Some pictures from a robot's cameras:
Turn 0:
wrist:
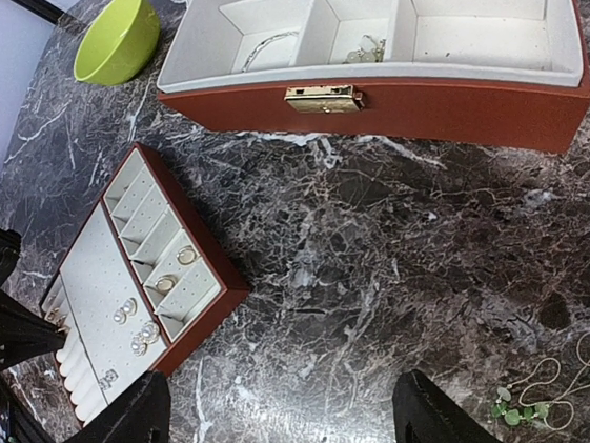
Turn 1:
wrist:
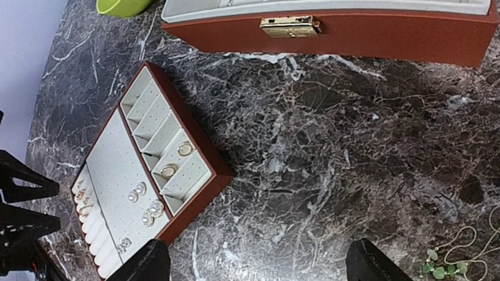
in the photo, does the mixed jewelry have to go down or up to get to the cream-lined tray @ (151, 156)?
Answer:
up
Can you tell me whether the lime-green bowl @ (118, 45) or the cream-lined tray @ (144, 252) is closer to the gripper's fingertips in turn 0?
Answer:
the cream-lined tray
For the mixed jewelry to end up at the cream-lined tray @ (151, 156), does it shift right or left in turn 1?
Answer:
left
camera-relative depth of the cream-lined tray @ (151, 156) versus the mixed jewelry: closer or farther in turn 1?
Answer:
farther
